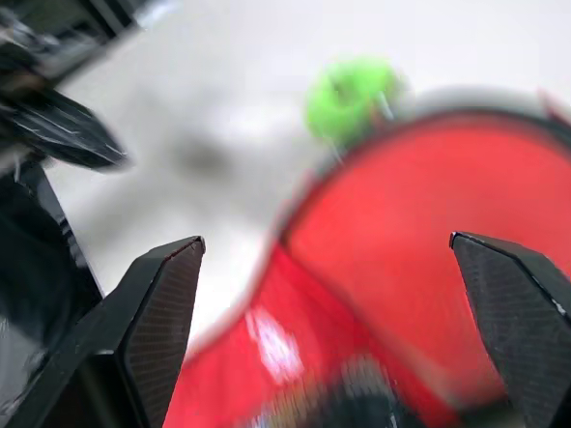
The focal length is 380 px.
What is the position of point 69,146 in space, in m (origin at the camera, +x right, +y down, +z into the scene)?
(-0.106, -0.033, 0.186)

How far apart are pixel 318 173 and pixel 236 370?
0.414 ft

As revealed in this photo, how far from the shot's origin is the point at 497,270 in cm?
8.3

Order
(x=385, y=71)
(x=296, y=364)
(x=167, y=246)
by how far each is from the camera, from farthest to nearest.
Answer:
(x=385, y=71), (x=296, y=364), (x=167, y=246)

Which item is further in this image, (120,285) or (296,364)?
(296,364)

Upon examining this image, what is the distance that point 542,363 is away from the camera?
0.07 m

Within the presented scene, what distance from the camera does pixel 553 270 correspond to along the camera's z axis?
73 mm

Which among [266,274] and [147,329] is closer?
[147,329]

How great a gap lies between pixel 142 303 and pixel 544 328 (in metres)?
0.07

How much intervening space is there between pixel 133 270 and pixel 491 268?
0.08m

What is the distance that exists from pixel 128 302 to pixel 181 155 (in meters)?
0.28

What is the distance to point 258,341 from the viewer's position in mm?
203

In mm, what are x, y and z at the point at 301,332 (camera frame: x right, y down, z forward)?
(9, 61, 196)

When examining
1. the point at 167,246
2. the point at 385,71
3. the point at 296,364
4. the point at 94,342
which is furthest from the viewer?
the point at 385,71

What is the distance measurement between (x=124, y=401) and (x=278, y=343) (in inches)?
5.64

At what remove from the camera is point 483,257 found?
0.09 metres

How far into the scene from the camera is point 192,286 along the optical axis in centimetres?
9.6

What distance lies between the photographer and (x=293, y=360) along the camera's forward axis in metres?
0.19

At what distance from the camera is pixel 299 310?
0.20 m

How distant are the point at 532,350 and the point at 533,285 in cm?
1.2

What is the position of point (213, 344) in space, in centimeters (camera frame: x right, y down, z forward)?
(-4.0, 7.3, 21.3)

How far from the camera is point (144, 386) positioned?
0.07 metres

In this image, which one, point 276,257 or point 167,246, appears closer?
point 167,246
